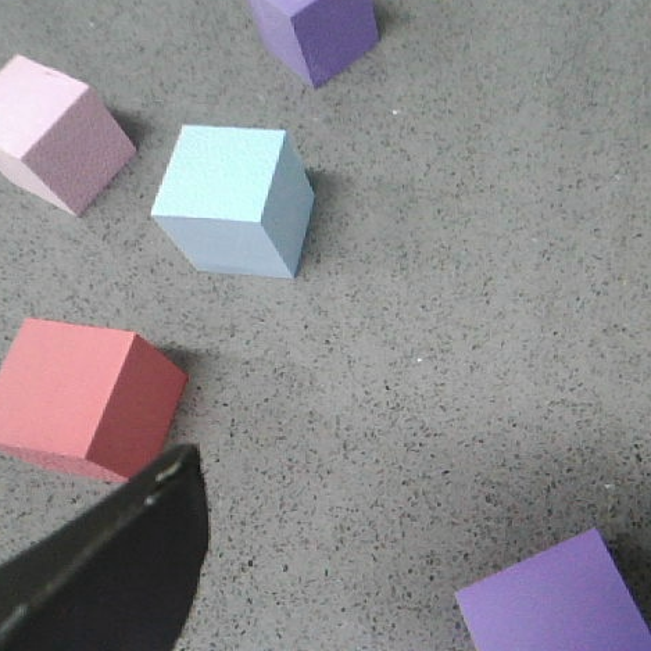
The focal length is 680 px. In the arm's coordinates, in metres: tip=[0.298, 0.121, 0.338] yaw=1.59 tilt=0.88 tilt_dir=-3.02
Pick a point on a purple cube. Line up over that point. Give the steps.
Purple cube: pixel (560, 607)
Where the gripper would land: (498, 601)
Error right in the image ≈ 0.022 m
Error up in the image ≈ -0.002 m
Image right, in the arm's axes = (cos(yaw), sin(yaw)) = (cos(1.59), sin(1.59)) = (-0.019, 1.000)
Image up, in the arm's axes = (-sin(yaw), cos(yaw)) = (-1.000, -0.019)
Move = error right × image right + error up × image up = 0.022 × (-0.019, 1.000) + (-0.002) × (-1.000, -0.019) = (0.002, 0.022) m
Goal = tip + move = (0.298, 0.121) + (0.002, 0.022) = (0.300, 0.143) m
Distance to move = √(0.002² + 0.022²) = 0.022 m
Lined up to begin with (within 0.02 m)? 0.022 ≥ 0.02, so no
